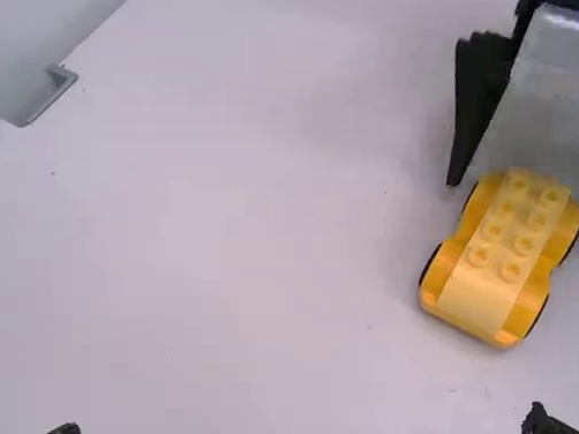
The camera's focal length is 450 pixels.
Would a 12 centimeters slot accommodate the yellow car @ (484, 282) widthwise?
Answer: Yes
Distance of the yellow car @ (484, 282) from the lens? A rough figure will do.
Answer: 21 centimeters
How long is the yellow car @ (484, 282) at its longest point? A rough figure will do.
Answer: 9 centimeters
